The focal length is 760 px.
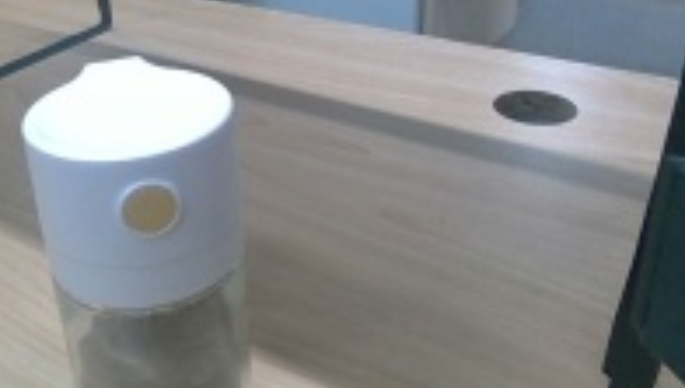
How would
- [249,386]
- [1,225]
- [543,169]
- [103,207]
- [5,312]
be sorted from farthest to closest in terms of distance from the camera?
[543,169], [1,225], [5,312], [249,386], [103,207]

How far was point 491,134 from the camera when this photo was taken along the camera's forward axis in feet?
1.92

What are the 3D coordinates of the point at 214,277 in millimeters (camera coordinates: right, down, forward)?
(-45, 29, 266)

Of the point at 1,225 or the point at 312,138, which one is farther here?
the point at 312,138

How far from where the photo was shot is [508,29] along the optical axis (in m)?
2.64

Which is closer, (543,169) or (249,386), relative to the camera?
(249,386)

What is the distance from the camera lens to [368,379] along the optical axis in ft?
1.19

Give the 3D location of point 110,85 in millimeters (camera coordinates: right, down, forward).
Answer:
(-82, -38, 258)

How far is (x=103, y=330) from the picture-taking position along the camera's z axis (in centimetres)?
26.4

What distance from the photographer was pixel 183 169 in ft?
0.78

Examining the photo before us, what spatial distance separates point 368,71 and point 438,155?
6.45 inches

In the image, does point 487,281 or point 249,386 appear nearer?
point 249,386

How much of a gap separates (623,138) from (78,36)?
1.727 feet

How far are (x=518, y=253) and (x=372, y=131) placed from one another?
173mm

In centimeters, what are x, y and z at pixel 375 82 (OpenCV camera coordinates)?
(2.7, -9.8, 66.9)

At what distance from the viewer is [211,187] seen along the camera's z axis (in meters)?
0.25

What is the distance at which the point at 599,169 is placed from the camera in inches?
21.38

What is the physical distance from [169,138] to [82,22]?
65.8cm

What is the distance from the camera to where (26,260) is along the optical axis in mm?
428

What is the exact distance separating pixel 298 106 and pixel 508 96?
0.560 ft

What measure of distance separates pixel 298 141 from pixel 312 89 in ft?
0.34

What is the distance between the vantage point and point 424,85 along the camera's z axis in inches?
26.15

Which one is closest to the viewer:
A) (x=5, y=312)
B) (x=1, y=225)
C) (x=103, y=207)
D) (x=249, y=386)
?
(x=103, y=207)
